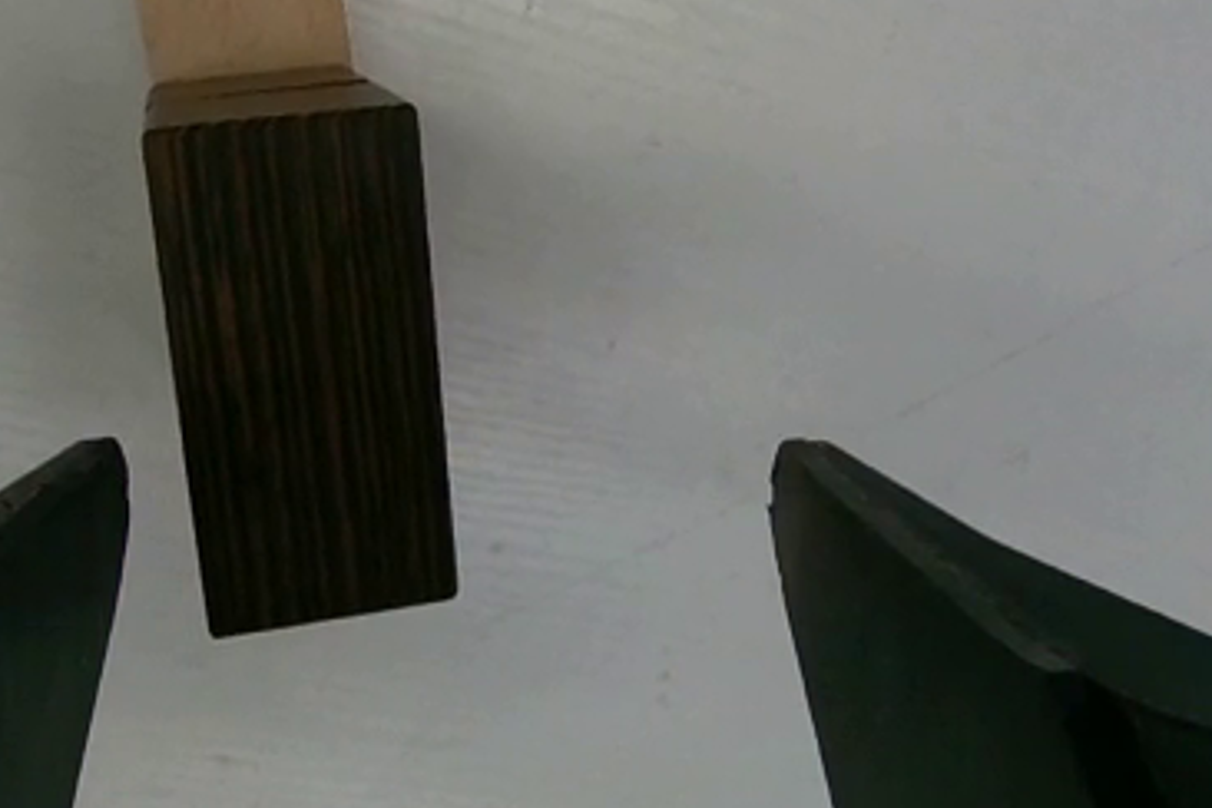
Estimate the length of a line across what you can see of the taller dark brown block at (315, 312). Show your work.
Physical size ≈ 2.9 cm
Endpoints: (171, 332), (433, 296)
Size in the image = sqrt((433 - 171)^2 + (332 - 296)^2) = 264 px
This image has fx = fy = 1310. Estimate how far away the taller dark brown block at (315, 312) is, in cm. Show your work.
Depth = focal length * physical size / size in the image = 1310 * 2.9 / 264 = 14.4 cm
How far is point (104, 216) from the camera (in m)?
0.207
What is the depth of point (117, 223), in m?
0.207
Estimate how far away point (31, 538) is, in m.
0.116
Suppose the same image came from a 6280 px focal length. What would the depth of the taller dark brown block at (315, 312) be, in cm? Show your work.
Depth = focal length * physical size / size in the image = 6280 * 2.9 / 264 = 69.0 cm
